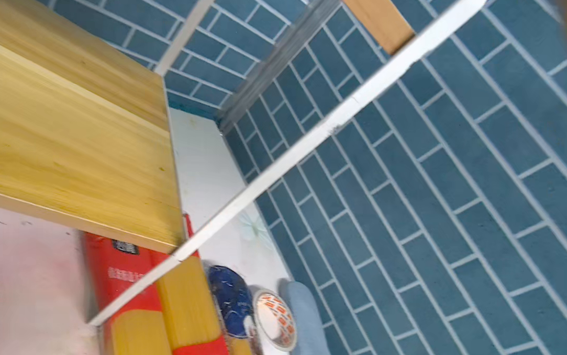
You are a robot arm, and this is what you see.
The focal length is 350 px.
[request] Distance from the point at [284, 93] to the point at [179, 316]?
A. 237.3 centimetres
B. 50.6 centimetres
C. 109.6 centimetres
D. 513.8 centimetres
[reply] B. 50.6 centimetres
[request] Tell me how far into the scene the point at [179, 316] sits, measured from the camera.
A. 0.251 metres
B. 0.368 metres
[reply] B. 0.368 metres
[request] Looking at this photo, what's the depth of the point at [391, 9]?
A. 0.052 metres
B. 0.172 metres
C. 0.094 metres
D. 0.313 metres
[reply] B. 0.172 metres
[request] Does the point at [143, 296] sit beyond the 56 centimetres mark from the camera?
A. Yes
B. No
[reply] B. No
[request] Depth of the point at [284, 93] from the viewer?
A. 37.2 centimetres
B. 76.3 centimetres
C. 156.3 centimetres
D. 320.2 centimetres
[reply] B. 76.3 centimetres
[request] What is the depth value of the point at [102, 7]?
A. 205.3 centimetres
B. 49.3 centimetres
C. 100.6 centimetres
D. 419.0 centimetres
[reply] B. 49.3 centimetres
